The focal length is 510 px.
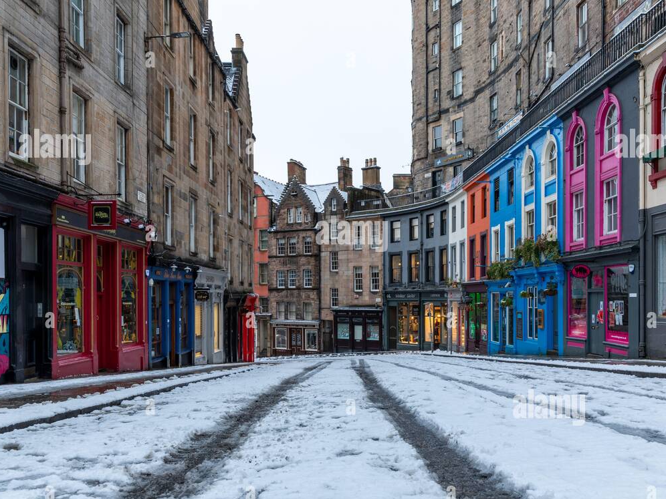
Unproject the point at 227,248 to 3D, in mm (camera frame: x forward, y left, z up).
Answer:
(25477, 5197, 47)

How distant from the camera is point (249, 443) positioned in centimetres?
395

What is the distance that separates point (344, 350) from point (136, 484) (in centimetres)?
4222

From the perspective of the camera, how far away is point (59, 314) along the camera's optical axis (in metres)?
11.4

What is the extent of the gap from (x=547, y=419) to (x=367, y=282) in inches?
1578

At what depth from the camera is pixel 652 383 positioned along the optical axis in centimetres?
775

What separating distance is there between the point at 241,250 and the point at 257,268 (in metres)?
21.2

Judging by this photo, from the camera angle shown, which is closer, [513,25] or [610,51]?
[610,51]

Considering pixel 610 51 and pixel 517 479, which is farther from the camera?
pixel 610 51

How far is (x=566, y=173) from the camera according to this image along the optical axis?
19989mm

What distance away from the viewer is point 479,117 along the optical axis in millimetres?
35791

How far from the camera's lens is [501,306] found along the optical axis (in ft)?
89.3

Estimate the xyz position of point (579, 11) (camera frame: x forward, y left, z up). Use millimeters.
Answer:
(22917, -11131, 10753)

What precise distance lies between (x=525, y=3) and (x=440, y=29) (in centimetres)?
1196

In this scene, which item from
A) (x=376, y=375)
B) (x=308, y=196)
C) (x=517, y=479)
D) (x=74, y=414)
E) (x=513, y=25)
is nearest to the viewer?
(x=517, y=479)

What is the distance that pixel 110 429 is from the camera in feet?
15.2

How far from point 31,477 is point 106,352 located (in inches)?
449

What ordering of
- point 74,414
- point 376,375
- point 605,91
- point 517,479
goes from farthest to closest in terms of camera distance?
point 605,91 > point 376,375 > point 74,414 > point 517,479

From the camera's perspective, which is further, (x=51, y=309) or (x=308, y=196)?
(x=308, y=196)

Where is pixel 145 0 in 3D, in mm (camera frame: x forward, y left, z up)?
(16680, 5940, 7910)

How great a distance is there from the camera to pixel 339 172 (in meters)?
48.4

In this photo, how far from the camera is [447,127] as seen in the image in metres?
39.3

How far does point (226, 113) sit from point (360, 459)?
82.5 feet
